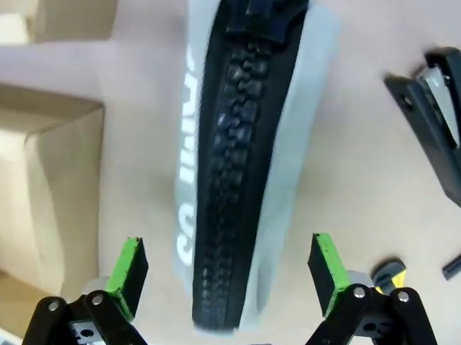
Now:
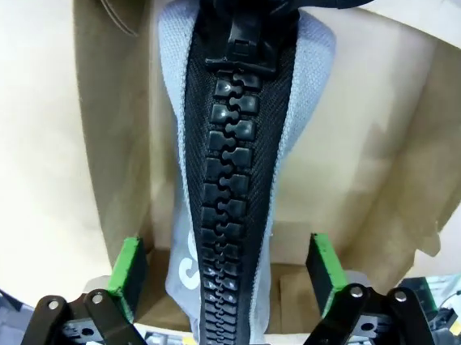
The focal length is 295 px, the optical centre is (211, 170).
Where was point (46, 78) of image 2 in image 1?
out of view
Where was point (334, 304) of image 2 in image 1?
on the gripper
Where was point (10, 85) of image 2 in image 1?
out of view
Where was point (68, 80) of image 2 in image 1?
out of view
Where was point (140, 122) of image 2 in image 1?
out of view
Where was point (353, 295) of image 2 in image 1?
on the gripper
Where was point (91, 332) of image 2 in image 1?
on the gripper
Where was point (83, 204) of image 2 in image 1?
out of view
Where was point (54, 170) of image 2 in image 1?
out of view
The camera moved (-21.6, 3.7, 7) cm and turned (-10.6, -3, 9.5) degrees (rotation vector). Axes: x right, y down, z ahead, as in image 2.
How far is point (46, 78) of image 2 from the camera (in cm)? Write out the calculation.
Match in image 1: out of view, so can't triangulate
Estimated depth ≈ 9.2 cm
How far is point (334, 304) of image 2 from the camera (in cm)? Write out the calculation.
Match in image 1: it moves with the camera, so can't triangulate
Estimated depth ≈ 8.7 cm
